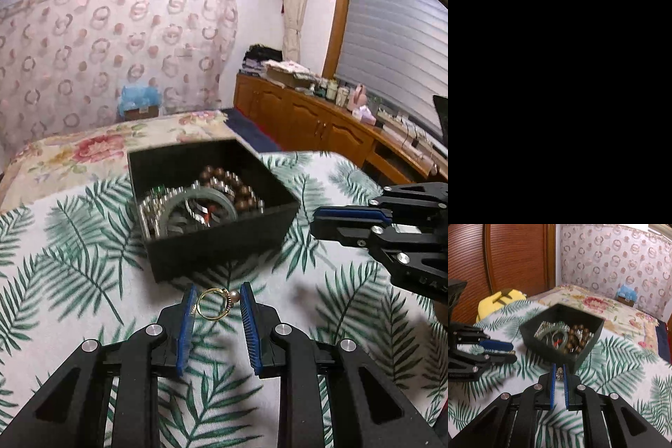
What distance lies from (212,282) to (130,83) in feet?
6.56

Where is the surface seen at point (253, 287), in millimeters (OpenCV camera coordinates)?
(25, 54, 177)

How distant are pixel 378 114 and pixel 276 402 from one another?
180.4 cm

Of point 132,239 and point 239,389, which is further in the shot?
point 132,239

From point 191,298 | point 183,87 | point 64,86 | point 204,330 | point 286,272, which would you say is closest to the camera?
point 191,298

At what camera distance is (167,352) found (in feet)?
0.22

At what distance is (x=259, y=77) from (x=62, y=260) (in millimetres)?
2107

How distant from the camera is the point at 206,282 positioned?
0.18 meters

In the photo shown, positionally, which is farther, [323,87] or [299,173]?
[323,87]

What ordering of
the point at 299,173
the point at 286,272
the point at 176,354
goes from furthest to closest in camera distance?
the point at 299,173, the point at 286,272, the point at 176,354

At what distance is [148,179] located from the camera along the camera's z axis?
227 mm

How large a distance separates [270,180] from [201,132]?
0.98m

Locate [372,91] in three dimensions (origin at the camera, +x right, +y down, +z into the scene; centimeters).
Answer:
(118.6, -107.6, 117.0)

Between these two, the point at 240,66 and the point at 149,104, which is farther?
the point at 240,66

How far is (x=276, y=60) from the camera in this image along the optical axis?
157.5 centimetres

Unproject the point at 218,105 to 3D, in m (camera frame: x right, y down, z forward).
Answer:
(-0.052, -1.217, 1.964)

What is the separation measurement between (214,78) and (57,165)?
5.447 ft

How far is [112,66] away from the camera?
1273 millimetres

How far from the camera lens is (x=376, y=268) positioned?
208 mm

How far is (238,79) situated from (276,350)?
7.767ft

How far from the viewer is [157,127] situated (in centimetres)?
107.0

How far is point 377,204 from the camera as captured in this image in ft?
0.43

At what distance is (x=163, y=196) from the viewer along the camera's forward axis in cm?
20.9
